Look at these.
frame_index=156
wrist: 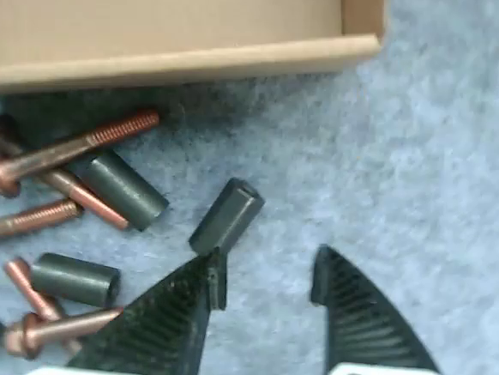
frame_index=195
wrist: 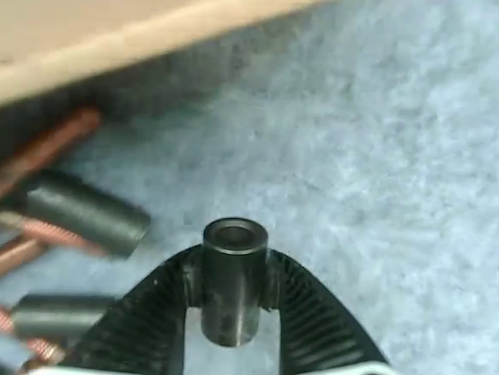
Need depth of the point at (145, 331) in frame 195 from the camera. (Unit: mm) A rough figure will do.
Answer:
89 mm
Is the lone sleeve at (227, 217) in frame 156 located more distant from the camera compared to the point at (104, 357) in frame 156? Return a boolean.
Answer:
true
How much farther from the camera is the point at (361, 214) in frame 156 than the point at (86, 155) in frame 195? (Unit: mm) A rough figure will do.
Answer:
43 mm
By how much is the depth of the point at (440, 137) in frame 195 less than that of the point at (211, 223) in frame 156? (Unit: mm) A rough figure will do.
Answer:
39 mm
